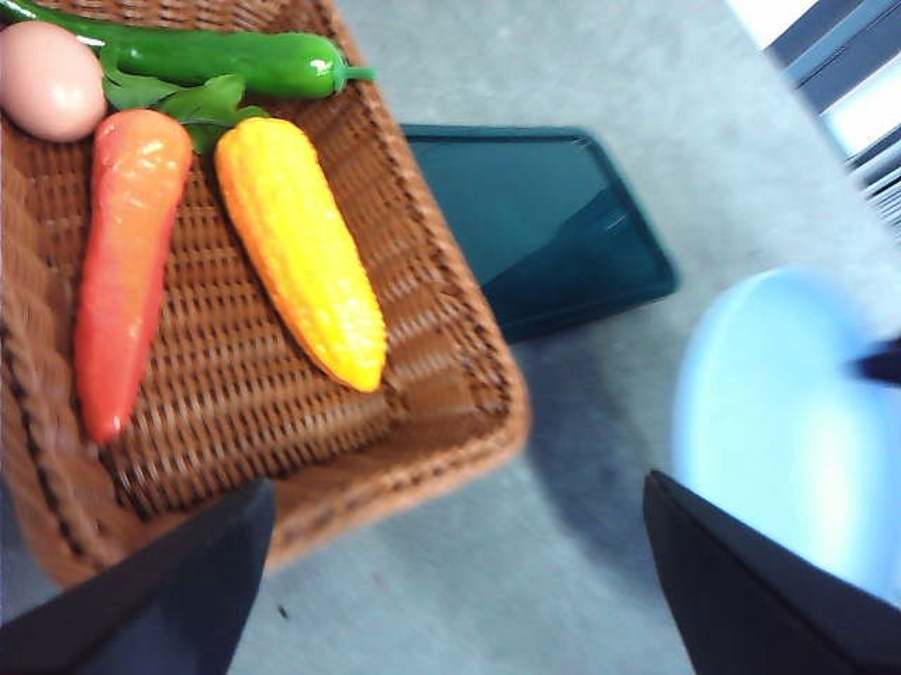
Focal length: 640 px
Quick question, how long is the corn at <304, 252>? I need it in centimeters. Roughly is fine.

14cm end to end.

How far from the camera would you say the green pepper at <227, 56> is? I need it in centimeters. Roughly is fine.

Estimated at 32cm.

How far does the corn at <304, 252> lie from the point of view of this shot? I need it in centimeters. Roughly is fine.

I'd say 28cm.

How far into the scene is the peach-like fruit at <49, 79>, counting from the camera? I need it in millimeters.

Roughly 263mm.

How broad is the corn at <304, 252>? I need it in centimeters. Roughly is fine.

About 5cm across.

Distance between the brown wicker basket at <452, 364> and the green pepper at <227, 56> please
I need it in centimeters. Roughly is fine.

Looks like 19cm.

